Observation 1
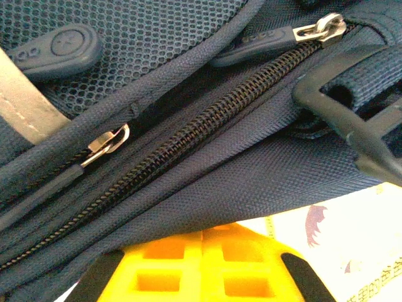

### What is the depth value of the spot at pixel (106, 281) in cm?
5.2 centimetres

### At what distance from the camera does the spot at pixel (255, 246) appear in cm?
6.8 centimetres

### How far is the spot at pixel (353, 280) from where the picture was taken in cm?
21.5 centimetres

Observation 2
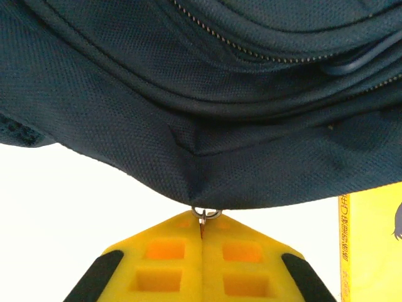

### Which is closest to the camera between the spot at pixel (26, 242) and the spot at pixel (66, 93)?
the spot at pixel (66, 93)

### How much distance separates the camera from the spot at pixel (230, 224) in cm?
8.0 centimetres

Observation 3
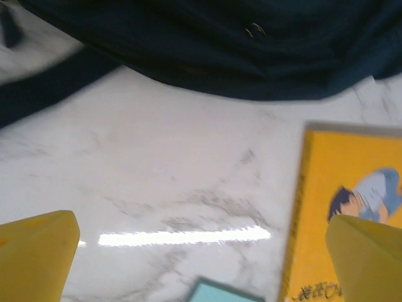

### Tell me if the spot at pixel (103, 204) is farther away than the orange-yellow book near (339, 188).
nope

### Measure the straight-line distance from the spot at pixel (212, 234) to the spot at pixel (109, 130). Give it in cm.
11.8 centimetres

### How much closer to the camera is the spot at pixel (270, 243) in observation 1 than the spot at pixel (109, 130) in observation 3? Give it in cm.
10.7 centimetres

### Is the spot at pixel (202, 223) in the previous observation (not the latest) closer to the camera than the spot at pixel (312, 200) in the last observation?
yep

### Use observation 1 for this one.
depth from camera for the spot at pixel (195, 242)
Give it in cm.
6.8 centimetres

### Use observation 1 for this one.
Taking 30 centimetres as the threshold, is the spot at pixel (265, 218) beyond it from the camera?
nope

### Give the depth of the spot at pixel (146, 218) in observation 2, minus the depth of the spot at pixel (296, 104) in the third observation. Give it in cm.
-5.1 centimetres

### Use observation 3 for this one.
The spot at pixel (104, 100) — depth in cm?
17.2 centimetres

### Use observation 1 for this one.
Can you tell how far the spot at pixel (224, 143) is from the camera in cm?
7.6 centimetres

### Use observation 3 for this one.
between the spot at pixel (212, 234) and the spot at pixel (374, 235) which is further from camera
the spot at pixel (212, 234)

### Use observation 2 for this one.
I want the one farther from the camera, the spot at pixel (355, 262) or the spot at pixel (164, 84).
the spot at pixel (355, 262)

